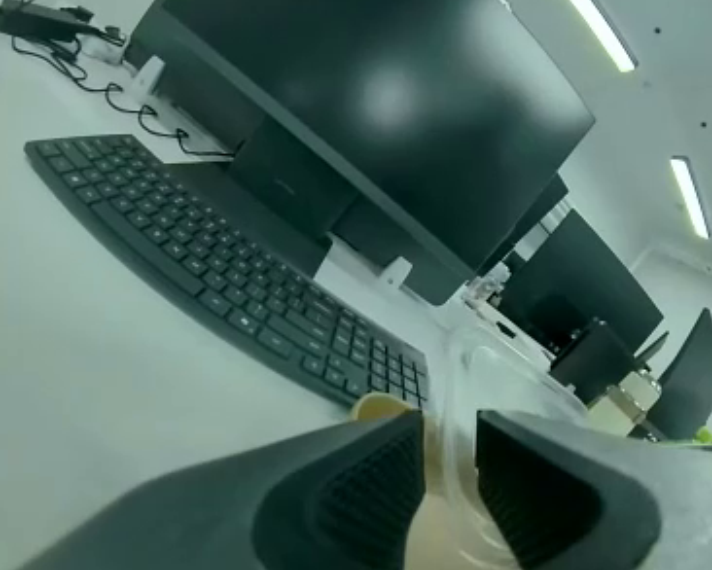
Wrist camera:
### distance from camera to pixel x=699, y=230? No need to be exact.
I'd estimate 162 centimetres.

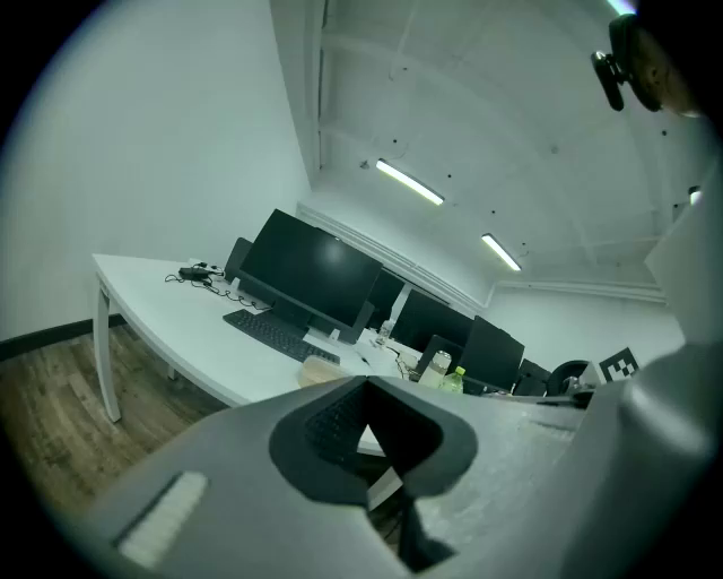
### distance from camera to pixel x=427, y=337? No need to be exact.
I'd estimate 110 centimetres.

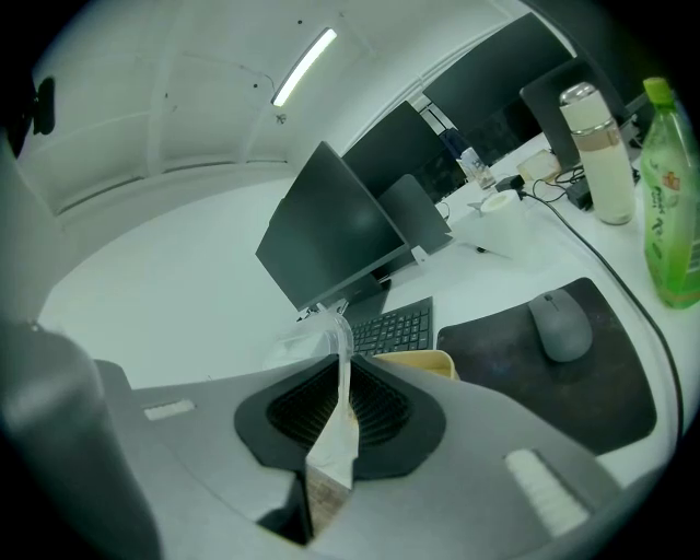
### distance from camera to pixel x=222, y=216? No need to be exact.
I'd estimate 166 centimetres.

